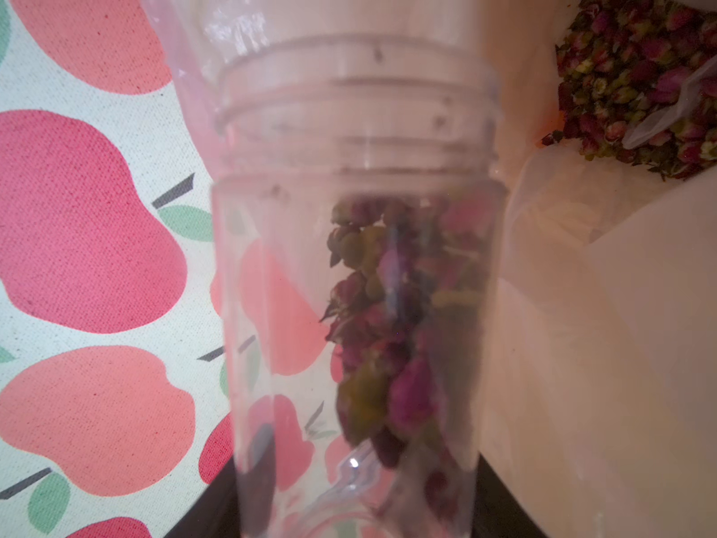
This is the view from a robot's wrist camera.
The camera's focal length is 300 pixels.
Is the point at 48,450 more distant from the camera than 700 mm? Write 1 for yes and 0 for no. 0
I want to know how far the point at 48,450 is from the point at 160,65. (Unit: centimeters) 35.5 cm
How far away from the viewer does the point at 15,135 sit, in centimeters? 22.3 cm
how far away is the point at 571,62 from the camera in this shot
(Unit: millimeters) 217 mm
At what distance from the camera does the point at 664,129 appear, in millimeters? 182 mm
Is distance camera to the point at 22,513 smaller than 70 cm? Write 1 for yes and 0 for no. 1
